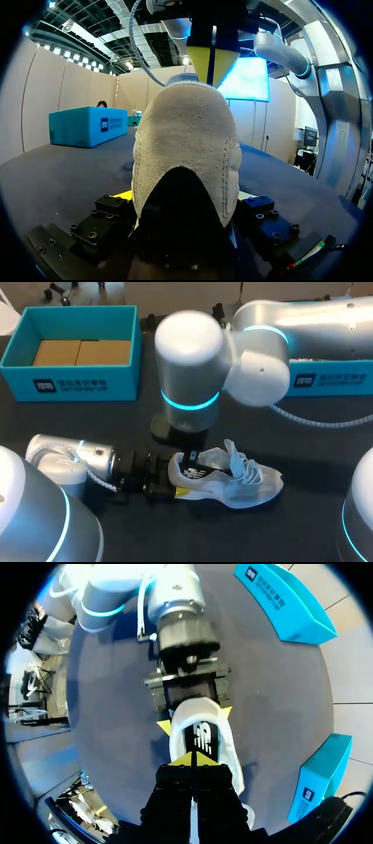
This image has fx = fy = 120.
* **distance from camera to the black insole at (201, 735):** 194 mm
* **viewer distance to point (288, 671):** 253 mm
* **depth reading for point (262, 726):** 245 mm
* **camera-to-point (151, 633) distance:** 226 mm
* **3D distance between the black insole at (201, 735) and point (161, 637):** 152 mm
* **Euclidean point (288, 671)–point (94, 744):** 539 mm
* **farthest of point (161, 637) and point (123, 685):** point (123, 685)
